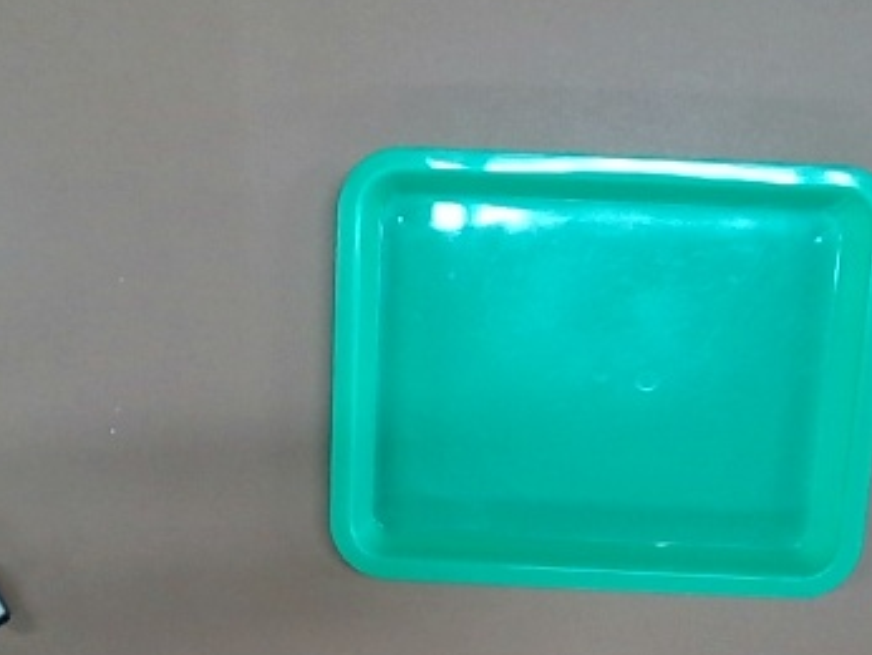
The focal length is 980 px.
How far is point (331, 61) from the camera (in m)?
0.588
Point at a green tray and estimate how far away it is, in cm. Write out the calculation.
Pixel: (613, 361)
Edge pixels: (603, 588), (621, 160)
Apparent size = √((621 - 603)² + (588 - 160)²) = 428 px
Actual size ≈ 26.0 cm
Depth = focal length · actual size / apparent size = 980 · 26.0 / 428 = 59.5 cm
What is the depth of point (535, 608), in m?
0.645
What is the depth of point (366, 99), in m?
0.591
